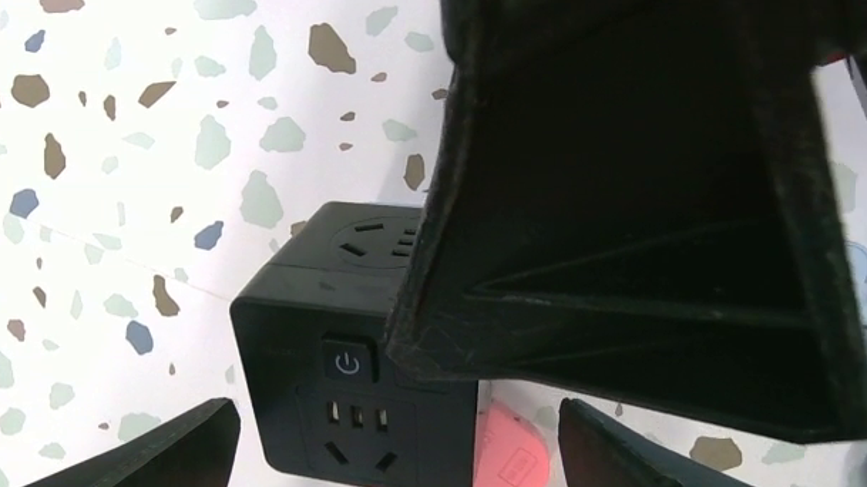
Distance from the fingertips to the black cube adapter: 1.5 cm.
